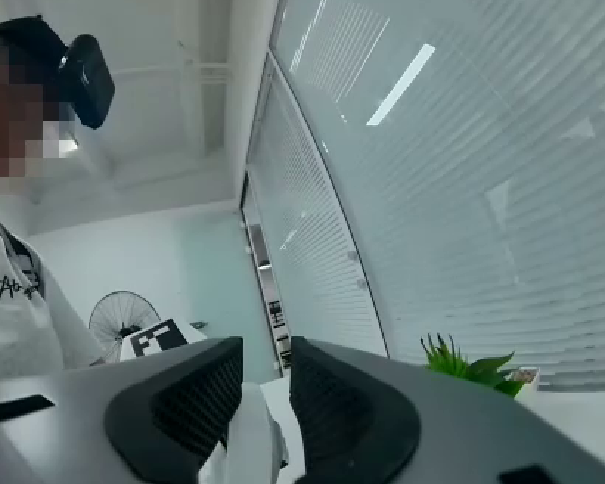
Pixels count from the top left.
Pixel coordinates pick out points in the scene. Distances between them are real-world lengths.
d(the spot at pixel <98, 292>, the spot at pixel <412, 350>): 111.8 in
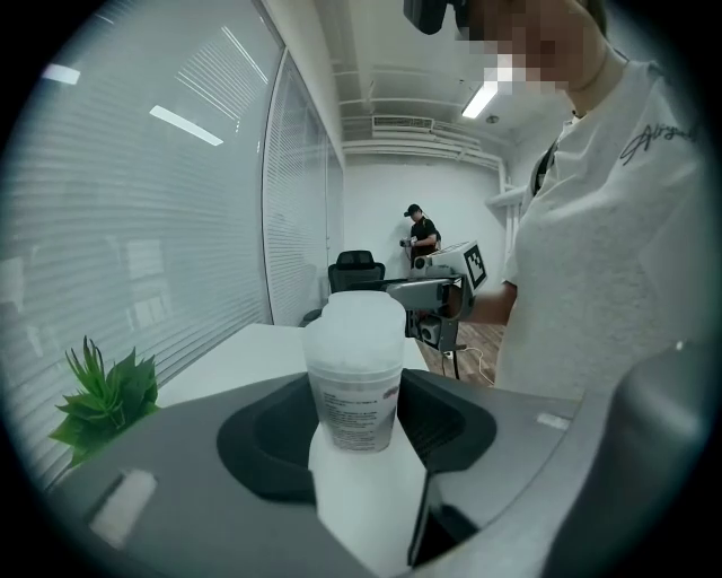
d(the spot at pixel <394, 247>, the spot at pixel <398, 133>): 69.3 in
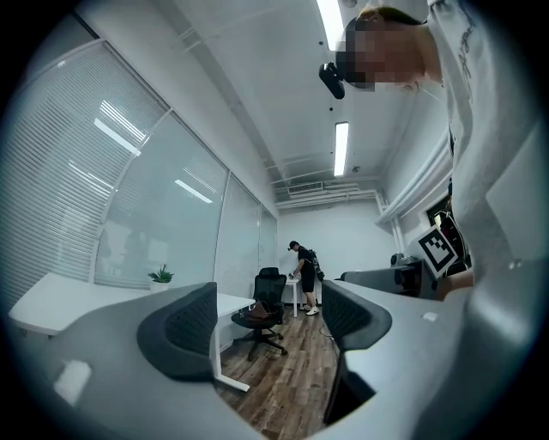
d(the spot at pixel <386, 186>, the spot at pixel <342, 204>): 49.3 in
